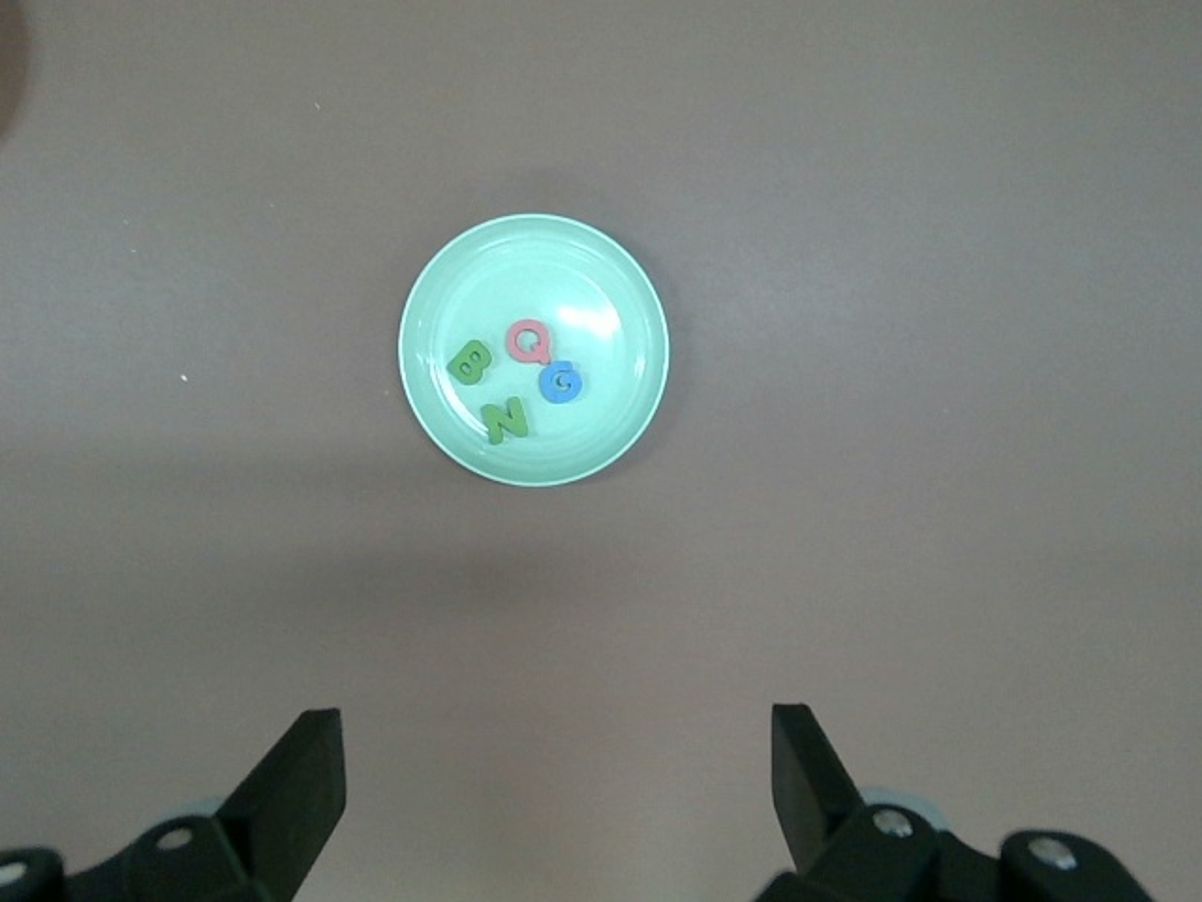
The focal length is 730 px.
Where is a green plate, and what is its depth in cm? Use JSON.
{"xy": [605, 301], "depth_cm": 54.8}
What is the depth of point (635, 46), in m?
0.53
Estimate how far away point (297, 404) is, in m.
0.56
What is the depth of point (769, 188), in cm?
54.0
